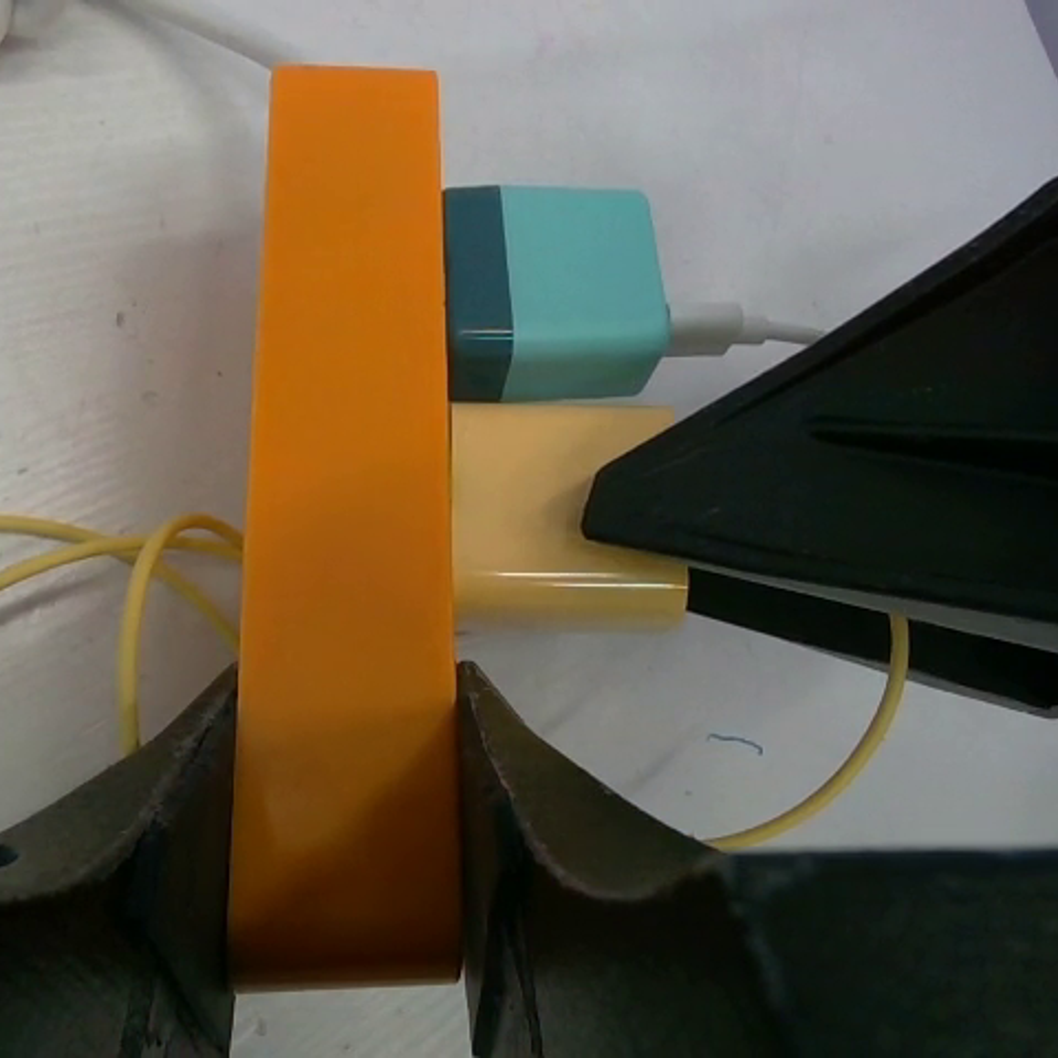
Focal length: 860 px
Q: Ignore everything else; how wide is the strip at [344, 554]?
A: 3.0 centimeters
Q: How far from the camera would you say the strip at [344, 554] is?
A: 12.6 centimeters
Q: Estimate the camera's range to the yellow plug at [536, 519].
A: 15.1 centimeters
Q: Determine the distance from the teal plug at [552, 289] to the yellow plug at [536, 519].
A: 5.0 centimeters
